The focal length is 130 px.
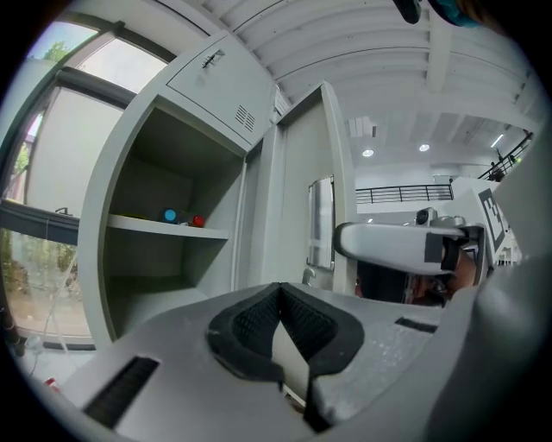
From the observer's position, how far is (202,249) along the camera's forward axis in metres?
0.39

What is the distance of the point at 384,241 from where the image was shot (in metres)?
0.07

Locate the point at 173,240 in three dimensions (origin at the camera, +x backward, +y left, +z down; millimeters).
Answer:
(-471, 444, 88)

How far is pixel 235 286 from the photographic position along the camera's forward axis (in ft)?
0.88

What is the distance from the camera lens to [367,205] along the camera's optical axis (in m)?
5.59

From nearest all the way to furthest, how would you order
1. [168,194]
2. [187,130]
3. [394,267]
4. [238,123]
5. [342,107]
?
[394,267]
[187,130]
[238,123]
[168,194]
[342,107]

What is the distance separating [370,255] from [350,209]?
4.4cm

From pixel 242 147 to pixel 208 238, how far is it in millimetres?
286

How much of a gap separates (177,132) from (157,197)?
33.5 cm

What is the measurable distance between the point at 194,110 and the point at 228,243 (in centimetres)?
31.2

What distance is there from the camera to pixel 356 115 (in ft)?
3.86

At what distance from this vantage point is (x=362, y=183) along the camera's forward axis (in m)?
5.66

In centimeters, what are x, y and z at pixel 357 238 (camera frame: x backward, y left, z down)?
(-8.0, -5.4, 1.3)

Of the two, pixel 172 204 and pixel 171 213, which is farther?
pixel 172 204

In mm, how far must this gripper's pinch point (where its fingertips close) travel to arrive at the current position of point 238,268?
196

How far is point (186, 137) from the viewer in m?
0.25

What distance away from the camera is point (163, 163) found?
37.9 cm

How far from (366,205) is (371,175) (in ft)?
4.92

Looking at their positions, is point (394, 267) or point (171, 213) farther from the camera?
point (171, 213)

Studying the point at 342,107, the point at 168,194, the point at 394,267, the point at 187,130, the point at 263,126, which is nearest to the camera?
the point at 394,267

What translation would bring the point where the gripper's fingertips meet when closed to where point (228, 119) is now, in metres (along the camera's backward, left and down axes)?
(-0.148, 0.124, -0.296)

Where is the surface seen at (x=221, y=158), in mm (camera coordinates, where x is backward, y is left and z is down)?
(-347, 165, -182)

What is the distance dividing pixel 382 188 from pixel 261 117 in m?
7.02

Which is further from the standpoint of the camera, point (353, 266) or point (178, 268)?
point (178, 268)

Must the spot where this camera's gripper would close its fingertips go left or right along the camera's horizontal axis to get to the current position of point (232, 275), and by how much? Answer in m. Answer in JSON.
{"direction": "left", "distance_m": 0.109}

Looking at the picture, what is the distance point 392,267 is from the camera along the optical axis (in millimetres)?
65

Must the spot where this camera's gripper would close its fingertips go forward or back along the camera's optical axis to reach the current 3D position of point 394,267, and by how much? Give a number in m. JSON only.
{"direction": "back", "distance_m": 0.046}
